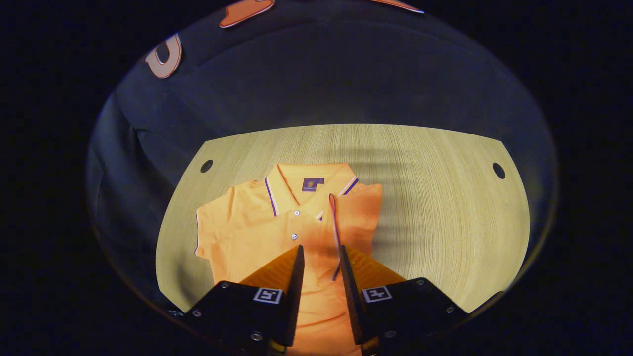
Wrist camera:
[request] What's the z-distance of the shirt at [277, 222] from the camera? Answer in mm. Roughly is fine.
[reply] 255
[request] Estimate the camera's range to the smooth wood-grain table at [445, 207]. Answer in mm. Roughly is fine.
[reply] 211
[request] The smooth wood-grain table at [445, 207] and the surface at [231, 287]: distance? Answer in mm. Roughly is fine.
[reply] 317
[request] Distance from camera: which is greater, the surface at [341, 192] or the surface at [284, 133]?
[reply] surface at [284, 133]
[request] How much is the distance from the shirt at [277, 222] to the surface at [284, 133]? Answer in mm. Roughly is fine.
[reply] 284
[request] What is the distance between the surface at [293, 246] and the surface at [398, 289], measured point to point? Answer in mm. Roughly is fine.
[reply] 190
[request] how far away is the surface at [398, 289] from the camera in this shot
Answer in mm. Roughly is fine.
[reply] 60
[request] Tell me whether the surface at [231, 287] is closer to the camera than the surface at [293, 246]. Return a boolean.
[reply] True
